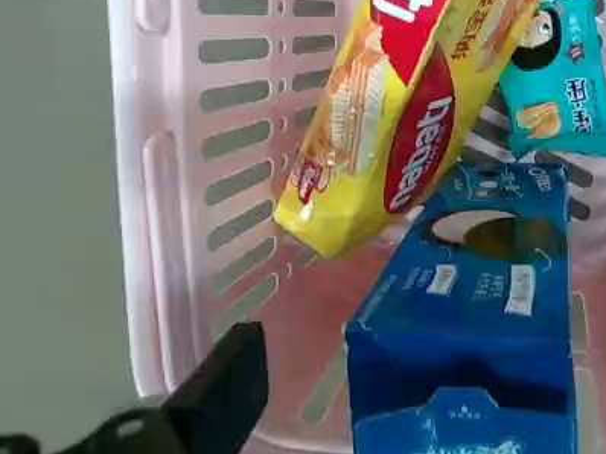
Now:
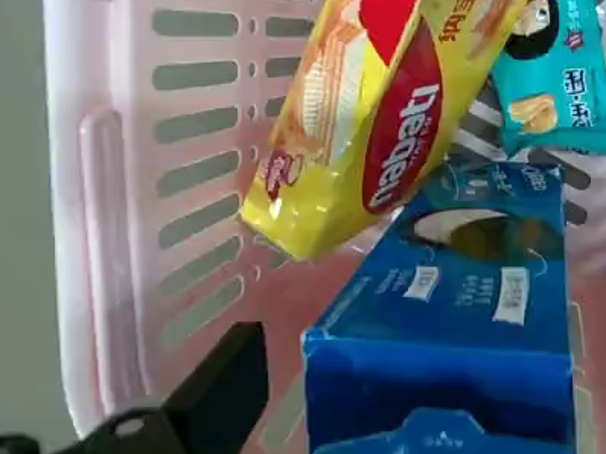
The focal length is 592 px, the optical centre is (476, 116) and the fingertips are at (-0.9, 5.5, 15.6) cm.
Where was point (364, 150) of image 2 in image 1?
[386, 158]
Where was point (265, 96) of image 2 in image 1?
[293, 109]
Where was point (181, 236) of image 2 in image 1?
[226, 239]
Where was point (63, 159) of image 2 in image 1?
[129, 174]
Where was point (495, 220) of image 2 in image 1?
[504, 220]
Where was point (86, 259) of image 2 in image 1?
[149, 261]
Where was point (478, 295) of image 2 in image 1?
[491, 290]
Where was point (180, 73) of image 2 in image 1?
[222, 95]
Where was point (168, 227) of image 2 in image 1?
[215, 231]
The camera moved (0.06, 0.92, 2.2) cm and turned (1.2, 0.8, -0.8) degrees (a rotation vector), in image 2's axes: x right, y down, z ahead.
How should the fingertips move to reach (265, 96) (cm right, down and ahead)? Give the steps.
In image 1: (293, 109)
Lens distortion: small
Without the rotation = (293, 109) rotated by (-1.2, -0.8, 0.8) degrees = (284, 119)
Parallax in y = 119 - 96 = 23 px
Pixels from centre = 119 - 116 = 3 px
Depth = (focal length · move down - pixels from centre · move ahead) / parallax = (592 · 0.92 - 3 · 2.2) / 23 = (544.64 - 6.6) / 23 = 538.04 / 23 = 23.4 cm
Right of the camera = (x - centre x) · depth / focal length = (265 - 476) · 23.4 / 592 = -8.3 cm
Down from the camera = (y - centre y) · depth / focal length = (96 - 116) · 23.4 / 592 = -0.8 cm
Offset = (right, down, depth) - fingertips = (-8.3, -0.8, 23.4) - (-0.9, 5.5, 15.6) = (-7.4, -6.3, 7.8) cm
If I closed now, would that point be between the fingertips? no
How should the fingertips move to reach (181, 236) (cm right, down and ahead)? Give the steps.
In image 1: (226, 239)
Lens distortion: small
Without the rotation = (226, 239) rotated by (-1.2, -0.8, 0.8) degrees = (213, 249)
Parallax in x = 213 - 181 = 32 px
Pixels from centre = 213 - 476 = -263 px
Depth = (focal length · move right - pixels from centre · move ahead) / parallax = (592 · 0.06 - (-263) · 2.2) / 32 = (35.52 - (-578.6)) / 32 = 614.12 / 32 = 19.2 cm
Right of the camera = (x - centre x) · depth / focal length = (181 - 476) · 19.2 / 592 = -9.6 cm
Down from the camera = (y - centre y) · depth / focal length = (236 - 116) · 19.2 / 592 = 3.9 cm
Offset = (right, down, depth) - fingertips = (-9.6, 3.9, 19.2) - (-0.9, 5.5, 15.6) = (-8.7, -1.6, 3.6) cm
If I closed now, would that point be between the fingertips? no
